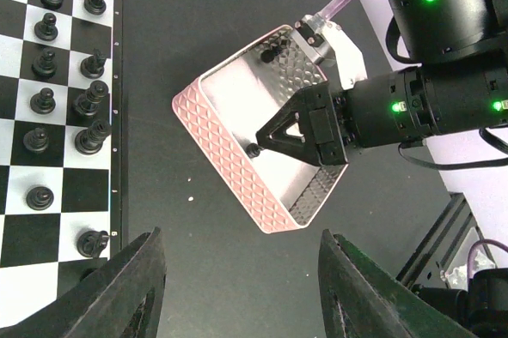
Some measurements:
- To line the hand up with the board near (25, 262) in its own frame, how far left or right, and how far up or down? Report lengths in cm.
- left 13.7 cm; down 9.0 cm
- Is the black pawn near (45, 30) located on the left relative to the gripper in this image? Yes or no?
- yes
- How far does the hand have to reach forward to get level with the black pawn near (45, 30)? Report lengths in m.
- 0.183 m
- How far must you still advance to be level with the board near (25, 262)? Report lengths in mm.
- 79 mm
